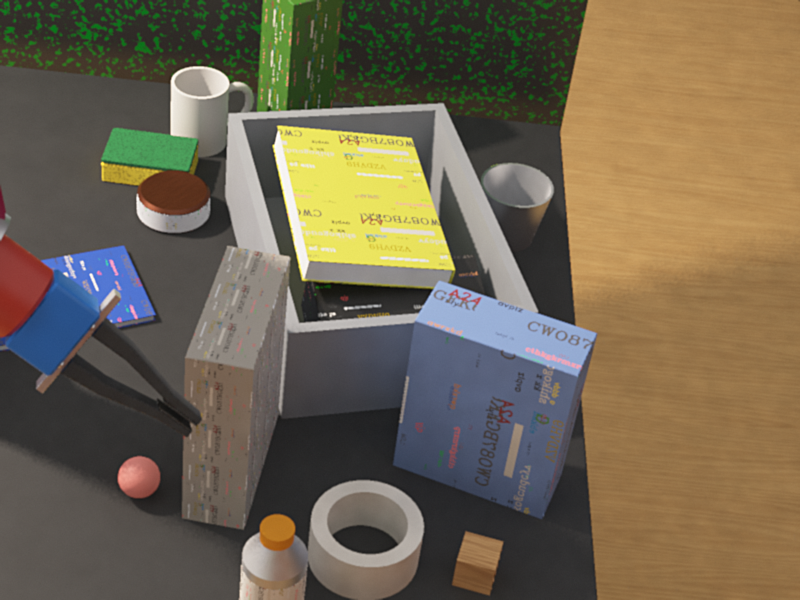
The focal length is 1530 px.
Which lies at the greater depth: the sponge at x=146, y=155 or the box at x=234, y=386?
A: the sponge
B: the box
A
Which one is farther, camera-wise: the cup at x=518, y=193 or the block at x=477, y=563?
A: the block
B: the cup
B
I want to know how far the box at x=234, y=386 is from the block at x=477, y=563.
A: 10cm
B: 28cm
C: 17cm
D: 6cm
B
From where the camera stands, is the surface at x=283, y=262 or the surface at x=155, y=376 closer?
A: the surface at x=155, y=376
B: the surface at x=283, y=262
A
